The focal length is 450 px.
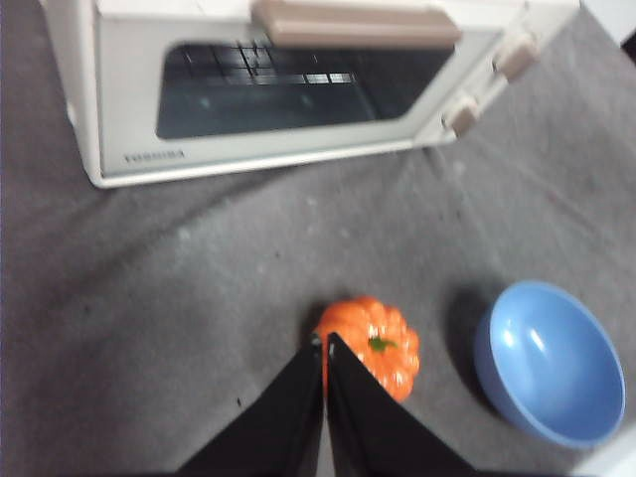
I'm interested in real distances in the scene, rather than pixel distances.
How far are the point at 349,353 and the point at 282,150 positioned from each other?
0.986 feet

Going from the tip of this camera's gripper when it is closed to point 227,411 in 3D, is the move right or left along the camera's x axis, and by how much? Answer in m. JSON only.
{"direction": "left", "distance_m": 0.069}

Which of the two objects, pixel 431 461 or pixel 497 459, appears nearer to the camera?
pixel 431 461

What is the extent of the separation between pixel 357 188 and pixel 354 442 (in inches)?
15.09

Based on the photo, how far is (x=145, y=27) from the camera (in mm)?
225

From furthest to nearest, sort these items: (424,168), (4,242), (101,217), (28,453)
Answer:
(424,168) > (101,217) > (4,242) > (28,453)

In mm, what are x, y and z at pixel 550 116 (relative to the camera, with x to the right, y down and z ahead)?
(326, -178, 660)

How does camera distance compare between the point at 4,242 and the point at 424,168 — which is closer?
the point at 4,242

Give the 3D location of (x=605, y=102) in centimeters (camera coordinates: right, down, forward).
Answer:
(46.3, -22.5, 74.9)

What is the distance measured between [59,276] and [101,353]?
0.063 metres

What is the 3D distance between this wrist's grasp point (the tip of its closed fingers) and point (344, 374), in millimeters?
19

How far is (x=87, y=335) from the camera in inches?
11.93

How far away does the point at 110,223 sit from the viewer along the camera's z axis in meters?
0.345

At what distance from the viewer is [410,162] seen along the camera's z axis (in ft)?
1.652

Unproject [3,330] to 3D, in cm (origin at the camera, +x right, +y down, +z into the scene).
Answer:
(-20.4, 5.8, 28.7)

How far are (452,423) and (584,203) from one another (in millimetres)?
374

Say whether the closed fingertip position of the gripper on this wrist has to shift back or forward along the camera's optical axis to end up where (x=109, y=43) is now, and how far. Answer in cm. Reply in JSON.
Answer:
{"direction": "forward", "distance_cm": 10.2}

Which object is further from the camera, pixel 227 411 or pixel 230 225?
pixel 230 225

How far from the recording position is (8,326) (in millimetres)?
289

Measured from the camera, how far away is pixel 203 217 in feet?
1.234

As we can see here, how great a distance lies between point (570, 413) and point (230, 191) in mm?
354

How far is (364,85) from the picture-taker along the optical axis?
490 millimetres

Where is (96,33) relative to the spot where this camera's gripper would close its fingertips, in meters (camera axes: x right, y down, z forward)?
(-0.110, -0.128, 0.094)

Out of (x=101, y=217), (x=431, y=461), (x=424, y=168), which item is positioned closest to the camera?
(x=431, y=461)

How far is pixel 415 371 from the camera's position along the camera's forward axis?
1.119 ft

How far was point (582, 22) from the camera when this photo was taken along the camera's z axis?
0.876m

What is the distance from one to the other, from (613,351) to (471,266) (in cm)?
14.3
